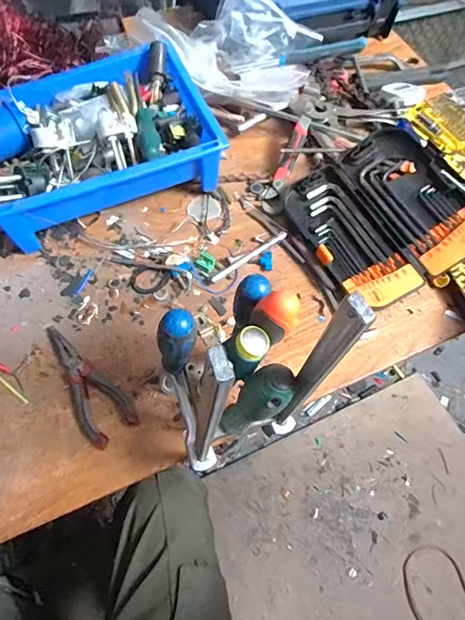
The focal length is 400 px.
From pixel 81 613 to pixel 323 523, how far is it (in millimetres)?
618

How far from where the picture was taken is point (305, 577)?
1.00 metres

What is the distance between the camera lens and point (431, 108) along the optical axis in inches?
26.52

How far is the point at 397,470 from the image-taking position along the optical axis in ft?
3.65

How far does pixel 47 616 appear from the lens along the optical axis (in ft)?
3.07

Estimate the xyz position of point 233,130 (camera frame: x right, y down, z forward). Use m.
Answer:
(0.002, -0.294, 0.662)

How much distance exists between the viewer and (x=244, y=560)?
3.304 feet

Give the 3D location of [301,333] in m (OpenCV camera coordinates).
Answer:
(0.087, 0.030, 0.514)

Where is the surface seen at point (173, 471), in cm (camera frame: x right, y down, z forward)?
(-9.2, 25.0, 62.7)

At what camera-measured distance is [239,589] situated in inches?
38.58

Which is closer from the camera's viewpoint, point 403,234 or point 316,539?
point 403,234

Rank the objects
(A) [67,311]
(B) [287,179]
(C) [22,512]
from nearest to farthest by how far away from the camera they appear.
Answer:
(C) [22,512] < (A) [67,311] < (B) [287,179]

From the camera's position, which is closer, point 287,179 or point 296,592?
point 287,179

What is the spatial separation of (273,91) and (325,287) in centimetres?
35.0

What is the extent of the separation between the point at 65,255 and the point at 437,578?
1134mm

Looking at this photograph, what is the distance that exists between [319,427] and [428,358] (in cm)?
46.5

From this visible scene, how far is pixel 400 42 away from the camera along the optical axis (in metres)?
0.80

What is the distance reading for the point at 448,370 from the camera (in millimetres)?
1321

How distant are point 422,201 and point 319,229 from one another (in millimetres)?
144

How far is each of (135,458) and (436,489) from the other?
3.262ft

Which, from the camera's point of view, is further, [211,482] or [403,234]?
[211,482]

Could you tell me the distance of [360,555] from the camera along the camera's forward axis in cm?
102.0

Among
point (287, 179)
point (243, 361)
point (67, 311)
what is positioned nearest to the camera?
point (243, 361)
